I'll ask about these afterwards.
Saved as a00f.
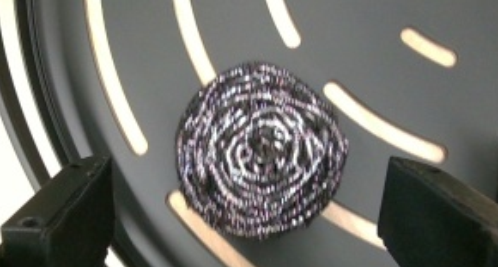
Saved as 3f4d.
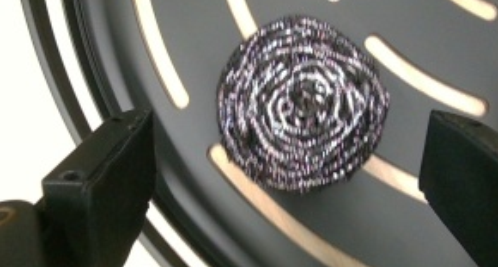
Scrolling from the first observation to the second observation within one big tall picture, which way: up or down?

down

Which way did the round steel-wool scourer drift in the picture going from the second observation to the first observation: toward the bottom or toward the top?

toward the bottom

